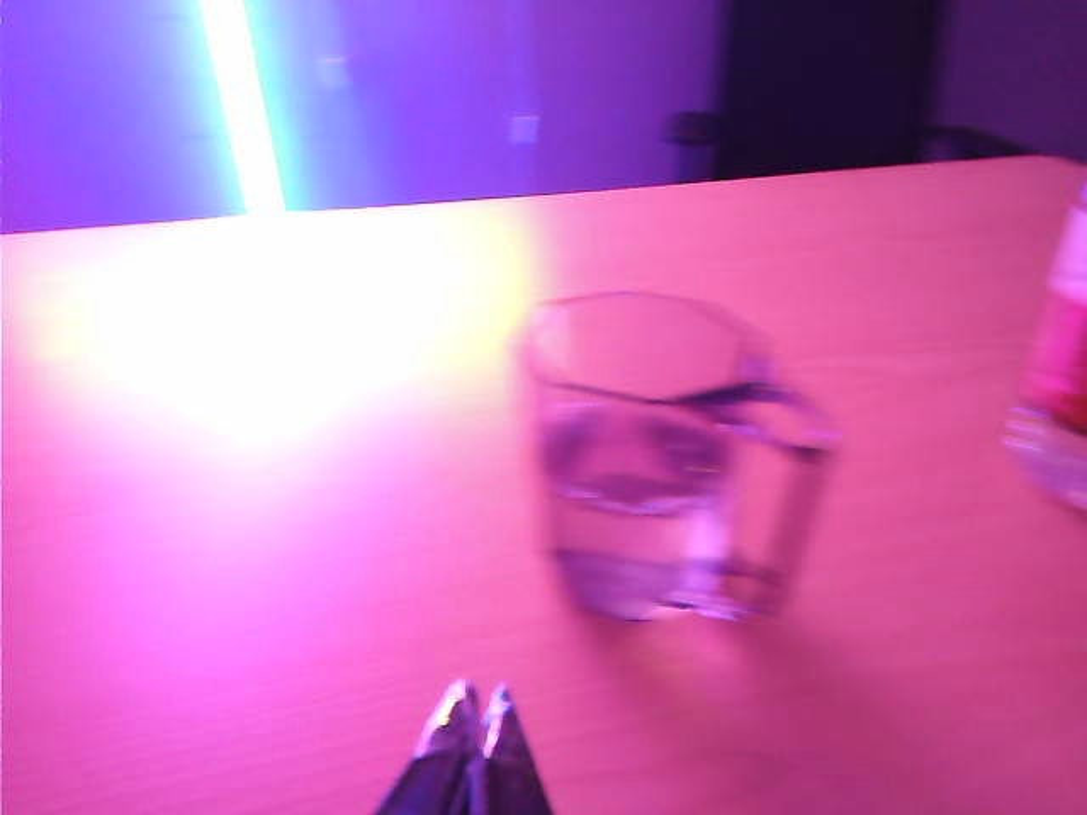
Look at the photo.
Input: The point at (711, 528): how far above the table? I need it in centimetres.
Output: 4.5
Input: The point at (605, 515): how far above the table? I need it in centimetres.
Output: 5.3
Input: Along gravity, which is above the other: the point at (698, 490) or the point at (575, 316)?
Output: point at (575, 316)
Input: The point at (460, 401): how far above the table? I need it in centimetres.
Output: 0.0
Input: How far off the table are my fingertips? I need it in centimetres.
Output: 13.7
